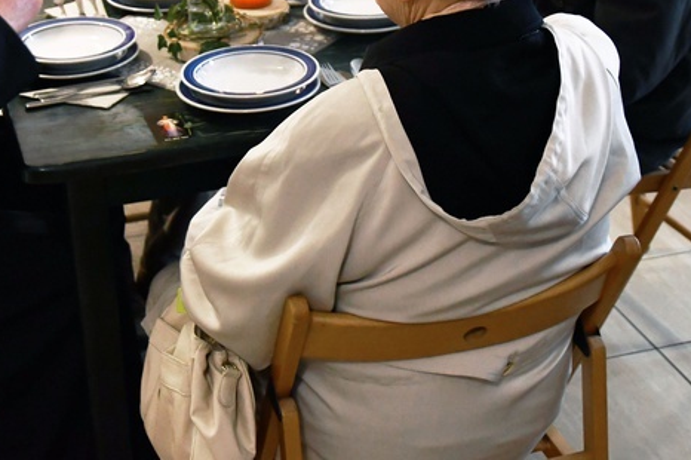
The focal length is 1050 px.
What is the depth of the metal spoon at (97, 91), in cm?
187.1
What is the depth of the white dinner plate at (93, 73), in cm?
192.5
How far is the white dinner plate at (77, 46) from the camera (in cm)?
206.4
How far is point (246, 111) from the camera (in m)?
1.765
